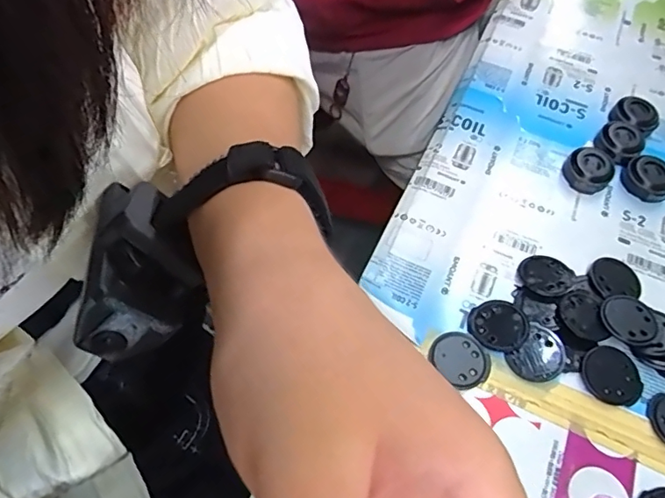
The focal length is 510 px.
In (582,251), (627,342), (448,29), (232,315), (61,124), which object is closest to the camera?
(232,315)

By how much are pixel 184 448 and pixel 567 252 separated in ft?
0.899

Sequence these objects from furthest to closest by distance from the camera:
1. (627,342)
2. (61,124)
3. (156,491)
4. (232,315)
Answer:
1. (156,491)
2. (627,342)
3. (61,124)
4. (232,315)

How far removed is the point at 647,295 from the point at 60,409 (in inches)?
12.49

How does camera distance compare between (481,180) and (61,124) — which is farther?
(481,180)

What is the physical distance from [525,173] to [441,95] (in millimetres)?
380

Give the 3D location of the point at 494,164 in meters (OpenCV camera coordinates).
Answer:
(0.107, -0.056, 0.333)

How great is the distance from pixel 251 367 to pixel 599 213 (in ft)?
0.931

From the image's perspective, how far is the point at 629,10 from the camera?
0.425 meters

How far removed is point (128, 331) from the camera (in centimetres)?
17.4

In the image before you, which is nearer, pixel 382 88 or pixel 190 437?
pixel 190 437

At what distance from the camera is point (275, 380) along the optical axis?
0.102 metres

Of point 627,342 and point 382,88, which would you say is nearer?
point 627,342

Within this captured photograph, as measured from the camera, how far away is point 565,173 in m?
0.327

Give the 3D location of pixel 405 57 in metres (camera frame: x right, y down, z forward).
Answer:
(0.098, -0.256, 0.674)

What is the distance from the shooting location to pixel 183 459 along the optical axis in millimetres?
342

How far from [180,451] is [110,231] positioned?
0.222m

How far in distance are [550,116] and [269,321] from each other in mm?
321

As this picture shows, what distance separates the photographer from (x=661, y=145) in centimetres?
34.9

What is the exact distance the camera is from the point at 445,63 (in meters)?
0.697

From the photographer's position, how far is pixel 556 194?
32.2 centimetres

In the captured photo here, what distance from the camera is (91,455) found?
0.262m

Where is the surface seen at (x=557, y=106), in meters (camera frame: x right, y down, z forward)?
(0.162, -0.103, 0.362)
